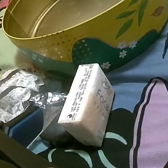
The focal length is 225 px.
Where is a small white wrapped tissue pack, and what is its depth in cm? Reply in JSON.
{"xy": [88, 105], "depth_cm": 20.5}
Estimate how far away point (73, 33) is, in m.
0.240
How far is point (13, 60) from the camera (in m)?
0.372
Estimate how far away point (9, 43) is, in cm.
40.9
